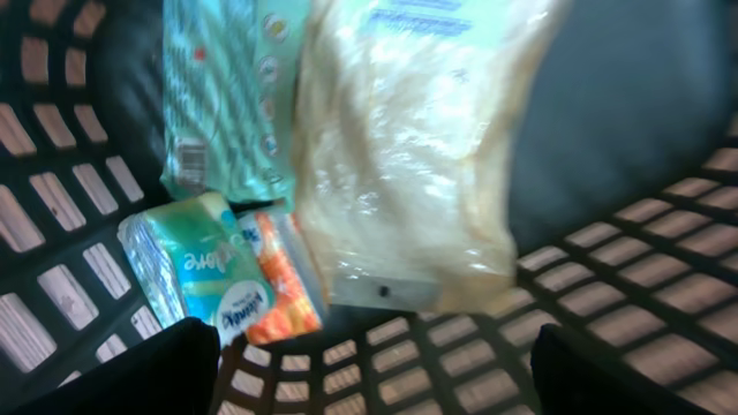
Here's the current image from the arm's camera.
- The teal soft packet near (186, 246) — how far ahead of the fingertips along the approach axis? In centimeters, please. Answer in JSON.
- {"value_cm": 8.2}
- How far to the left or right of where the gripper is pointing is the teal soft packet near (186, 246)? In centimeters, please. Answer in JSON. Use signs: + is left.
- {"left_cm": 8.8}
